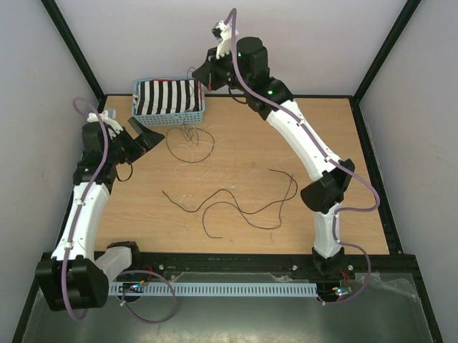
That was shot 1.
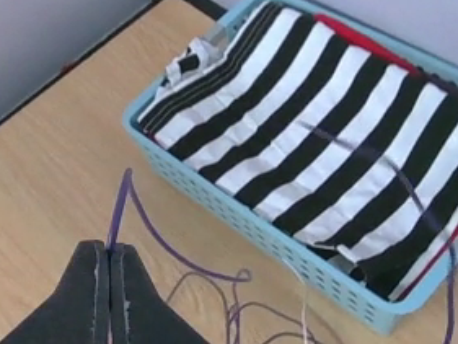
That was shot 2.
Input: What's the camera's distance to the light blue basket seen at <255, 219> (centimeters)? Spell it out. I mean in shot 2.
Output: Fifty-one centimetres.
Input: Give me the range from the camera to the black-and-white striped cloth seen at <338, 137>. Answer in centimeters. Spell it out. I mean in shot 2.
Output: Fifty-seven centimetres.
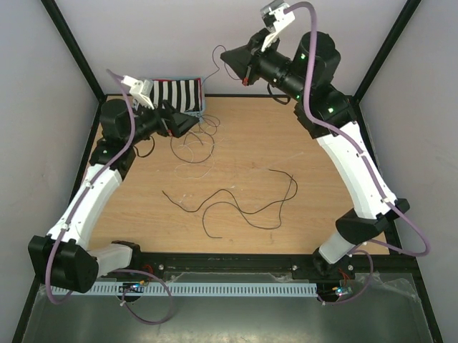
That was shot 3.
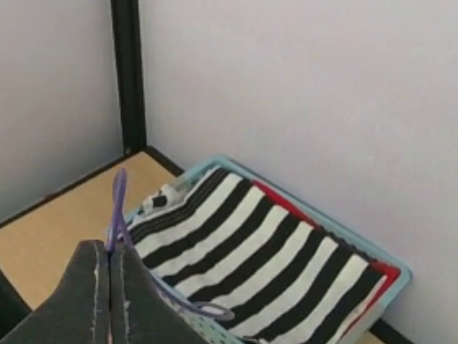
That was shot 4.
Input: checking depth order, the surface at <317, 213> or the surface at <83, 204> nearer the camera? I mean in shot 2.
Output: The surface at <317, 213>.
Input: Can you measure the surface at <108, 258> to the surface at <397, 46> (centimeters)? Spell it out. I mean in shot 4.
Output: Fifty-three centimetres.
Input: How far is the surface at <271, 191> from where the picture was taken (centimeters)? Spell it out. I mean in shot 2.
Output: Fifty-three centimetres.
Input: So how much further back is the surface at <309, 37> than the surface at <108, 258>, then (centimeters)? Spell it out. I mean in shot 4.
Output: Fifty-six centimetres.
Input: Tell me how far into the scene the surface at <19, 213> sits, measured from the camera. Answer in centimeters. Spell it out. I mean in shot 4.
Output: Ninety-seven centimetres.
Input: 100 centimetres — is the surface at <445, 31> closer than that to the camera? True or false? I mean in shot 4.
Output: True.
